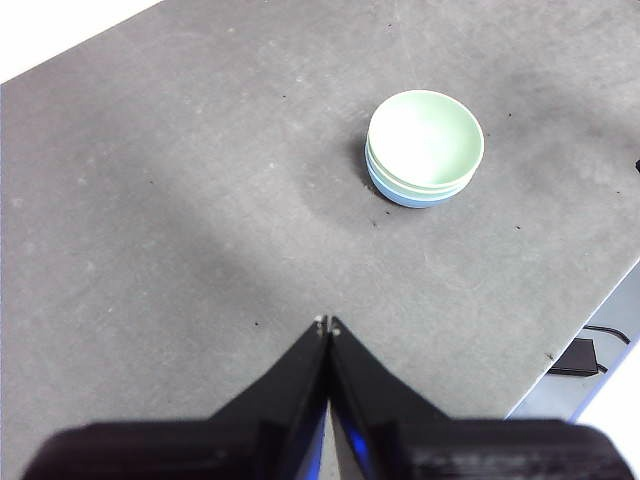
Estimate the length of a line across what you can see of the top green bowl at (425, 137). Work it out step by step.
Real span ≈ 14.0 cm
Edge pixels: (369, 128), (482, 150)
Apparent span = √((482 − 369)² + (150 − 128)²) = 115 px
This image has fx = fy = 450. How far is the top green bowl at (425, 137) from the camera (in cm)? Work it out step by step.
Depth = focal length × real span / apparent span = 450 × 14.0 / 115 = 54.8 cm
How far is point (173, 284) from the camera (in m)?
0.537
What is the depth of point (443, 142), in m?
0.589
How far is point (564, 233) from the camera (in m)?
0.587
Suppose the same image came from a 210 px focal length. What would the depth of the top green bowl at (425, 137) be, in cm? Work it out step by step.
Depth = focal length × real span / apparent span = 210 × 14.0 / 115 = 25.6 cm
